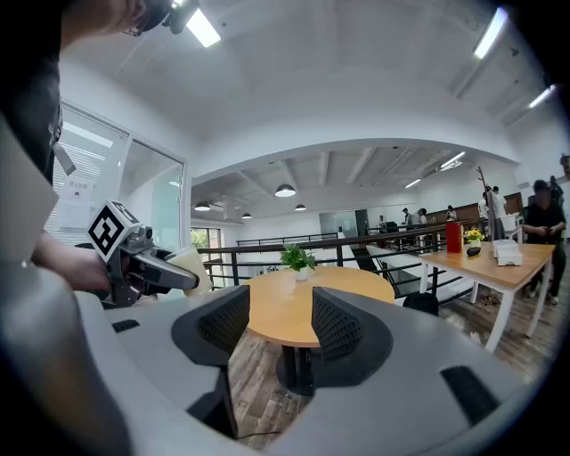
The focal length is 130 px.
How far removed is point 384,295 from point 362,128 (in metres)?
1.87

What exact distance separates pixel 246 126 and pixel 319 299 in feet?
7.98

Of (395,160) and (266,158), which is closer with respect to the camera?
(266,158)

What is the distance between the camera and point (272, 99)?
170.3 centimetres

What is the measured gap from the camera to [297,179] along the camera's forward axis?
571.7 cm

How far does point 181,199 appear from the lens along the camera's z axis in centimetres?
173.4

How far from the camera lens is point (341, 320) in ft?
0.20

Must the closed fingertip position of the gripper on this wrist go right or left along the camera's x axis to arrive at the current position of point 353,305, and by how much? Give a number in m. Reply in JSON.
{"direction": "right", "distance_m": 0.043}

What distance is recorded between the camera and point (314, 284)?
2.782 feet

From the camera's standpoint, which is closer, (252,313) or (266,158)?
(252,313)

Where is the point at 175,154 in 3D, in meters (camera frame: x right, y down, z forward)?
(-1.617, -1.038, 1.550)

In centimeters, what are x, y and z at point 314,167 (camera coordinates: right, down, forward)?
(121.1, -219.6, 495.4)

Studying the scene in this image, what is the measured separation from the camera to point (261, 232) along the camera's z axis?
6.99m

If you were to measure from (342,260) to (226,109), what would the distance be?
2.81 m

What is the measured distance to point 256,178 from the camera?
501.4cm

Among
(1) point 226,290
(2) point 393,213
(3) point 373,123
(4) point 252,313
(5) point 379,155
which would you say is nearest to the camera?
(1) point 226,290

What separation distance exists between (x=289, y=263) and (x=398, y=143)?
210.1 cm

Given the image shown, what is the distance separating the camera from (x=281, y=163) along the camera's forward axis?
13.773 ft

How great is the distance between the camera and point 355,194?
6.18m

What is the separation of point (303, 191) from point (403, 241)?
4.82 metres

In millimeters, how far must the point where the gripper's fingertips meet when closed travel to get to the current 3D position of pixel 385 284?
873

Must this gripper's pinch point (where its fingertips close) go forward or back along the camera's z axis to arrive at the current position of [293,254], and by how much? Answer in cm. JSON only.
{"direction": "forward", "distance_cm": 81.2}

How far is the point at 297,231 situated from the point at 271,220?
4.756 ft

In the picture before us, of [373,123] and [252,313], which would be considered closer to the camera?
[252,313]

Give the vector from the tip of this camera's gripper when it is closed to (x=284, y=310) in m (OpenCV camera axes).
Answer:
(0.011, 0.348, 0.457)

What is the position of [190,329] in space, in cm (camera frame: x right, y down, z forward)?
(-3.9, 4.4, 4.1)

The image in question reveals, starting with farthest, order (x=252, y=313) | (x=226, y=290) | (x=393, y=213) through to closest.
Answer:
(x=393, y=213)
(x=252, y=313)
(x=226, y=290)
